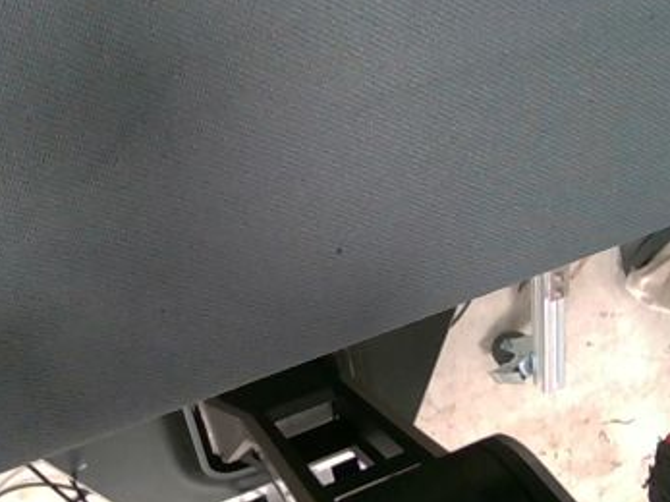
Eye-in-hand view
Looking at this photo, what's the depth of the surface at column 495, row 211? about 7.7 in
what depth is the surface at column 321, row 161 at about 6.6 in
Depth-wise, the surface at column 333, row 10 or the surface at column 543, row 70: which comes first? the surface at column 333, row 10
